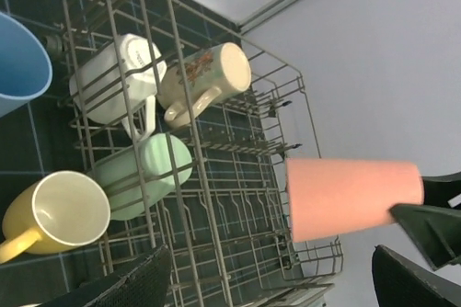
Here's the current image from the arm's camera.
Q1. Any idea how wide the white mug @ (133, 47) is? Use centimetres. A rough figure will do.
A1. 9 centimetres.

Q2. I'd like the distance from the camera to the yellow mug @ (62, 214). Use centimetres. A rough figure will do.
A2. 42 centimetres.

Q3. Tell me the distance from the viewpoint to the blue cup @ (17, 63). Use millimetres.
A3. 367 millimetres.

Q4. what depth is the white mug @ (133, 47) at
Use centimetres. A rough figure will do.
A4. 41 centimetres.

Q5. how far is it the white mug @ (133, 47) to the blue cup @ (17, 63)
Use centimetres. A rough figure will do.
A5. 12 centimetres.

